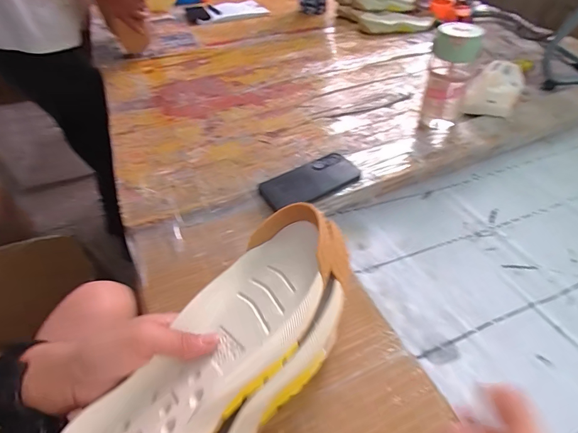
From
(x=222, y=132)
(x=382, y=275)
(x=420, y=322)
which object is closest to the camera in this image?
(x=420, y=322)

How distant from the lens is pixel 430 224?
1.913 ft

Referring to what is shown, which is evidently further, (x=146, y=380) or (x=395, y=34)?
(x=395, y=34)

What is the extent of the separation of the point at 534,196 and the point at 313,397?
1.820 feet

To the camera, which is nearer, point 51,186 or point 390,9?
point 390,9

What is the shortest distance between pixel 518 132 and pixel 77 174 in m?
1.92

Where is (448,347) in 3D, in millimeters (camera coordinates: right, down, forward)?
(203, 165, 427)

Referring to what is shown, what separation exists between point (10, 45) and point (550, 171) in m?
1.23

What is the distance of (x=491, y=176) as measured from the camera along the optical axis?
67.3cm

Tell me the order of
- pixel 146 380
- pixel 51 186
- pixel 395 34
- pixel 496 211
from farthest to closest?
pixel 51 186 → pixel 395 34 → pixel 496 211 → pixel 146 380

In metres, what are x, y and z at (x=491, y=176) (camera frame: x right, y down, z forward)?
(0.409, -0.082, 0.676)

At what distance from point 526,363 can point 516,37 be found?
1.15 metres

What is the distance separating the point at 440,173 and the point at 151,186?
0.54 metres

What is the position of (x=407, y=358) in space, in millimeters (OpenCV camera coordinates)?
(135, 161, 389)

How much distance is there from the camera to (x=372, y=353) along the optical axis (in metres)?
0.40

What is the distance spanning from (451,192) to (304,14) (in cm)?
106.3

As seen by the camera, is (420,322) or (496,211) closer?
(420,322)

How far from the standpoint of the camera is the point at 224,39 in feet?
3.72

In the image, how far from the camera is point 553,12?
103.0cm

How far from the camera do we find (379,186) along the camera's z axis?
602mm

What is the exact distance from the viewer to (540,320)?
44.5 centimetres

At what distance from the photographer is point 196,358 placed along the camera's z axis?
10.29 inches

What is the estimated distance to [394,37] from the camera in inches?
44.85
